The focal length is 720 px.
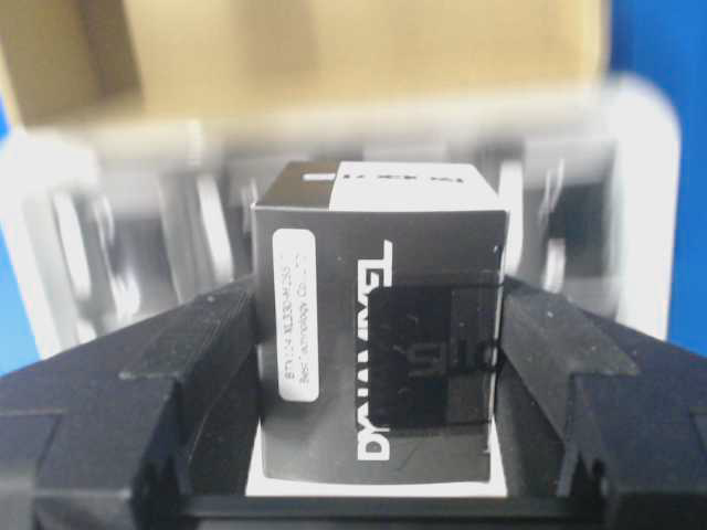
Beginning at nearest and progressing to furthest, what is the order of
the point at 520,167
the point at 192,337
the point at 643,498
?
the point at 643,498
the point at 192,337
the point at 520,167

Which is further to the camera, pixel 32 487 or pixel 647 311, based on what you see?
pixel 647 311

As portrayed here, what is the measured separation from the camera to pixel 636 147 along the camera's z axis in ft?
0.927

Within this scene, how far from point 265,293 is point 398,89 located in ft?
0.668

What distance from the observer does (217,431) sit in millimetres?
122

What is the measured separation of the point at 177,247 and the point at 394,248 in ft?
0.668

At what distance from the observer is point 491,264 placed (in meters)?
0.120

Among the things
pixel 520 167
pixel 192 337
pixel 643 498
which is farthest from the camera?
pixel 520 167

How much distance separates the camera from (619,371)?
97 millimetres

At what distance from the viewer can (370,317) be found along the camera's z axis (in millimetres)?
124

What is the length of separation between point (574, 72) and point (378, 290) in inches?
7.49

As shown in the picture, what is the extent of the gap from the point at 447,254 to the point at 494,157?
17.7cm

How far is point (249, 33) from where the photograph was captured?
31.8 centimetres

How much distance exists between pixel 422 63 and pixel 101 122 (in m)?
0.142

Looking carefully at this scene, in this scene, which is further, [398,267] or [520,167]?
[520,167]

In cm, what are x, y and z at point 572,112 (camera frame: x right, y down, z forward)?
(8.8, -6.4, 28.1)

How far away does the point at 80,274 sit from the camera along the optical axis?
12.21 inches

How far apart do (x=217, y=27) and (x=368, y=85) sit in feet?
0.235

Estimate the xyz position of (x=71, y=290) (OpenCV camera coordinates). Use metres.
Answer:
(-0.120, 0.007, 0.310)

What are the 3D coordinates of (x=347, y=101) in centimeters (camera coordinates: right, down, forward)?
(-0.1, -7.4, 30.3)

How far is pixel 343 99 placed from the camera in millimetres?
307

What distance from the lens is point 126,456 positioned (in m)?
0.082
